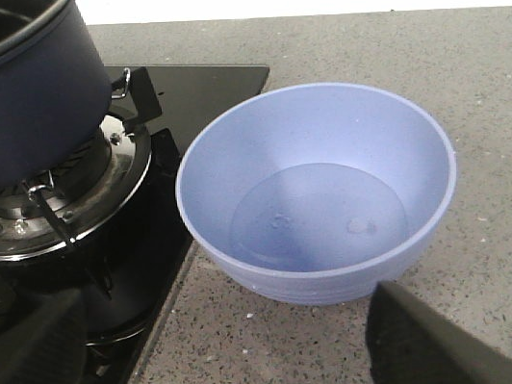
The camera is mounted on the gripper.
### What left/right and up/down correction puts the pot at <16, 88> dead ahead of the jaws? (in cm) Format: JSON Use signs: + is left and down.
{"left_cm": 12.2, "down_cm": -3.0}

